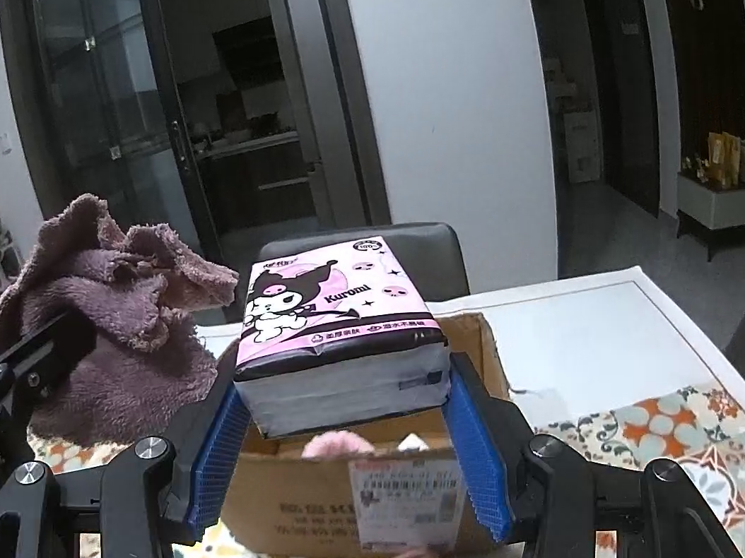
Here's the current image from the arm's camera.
> Tell me the width of the pink Kuromi tissue pack at pixel (341, 342) in the real world. Report lengths in millimeters.
47mm
> Can you tell me whether the pink Kuromi tissue pack at pixel (341, 342) or the towel at pixel (136, 282) is closer to the camera?
The pink Kuromi tissue pack
> Let me know the depth of the cardboard box at pixel (286, 505). Report lengths in millimeters.
268mm
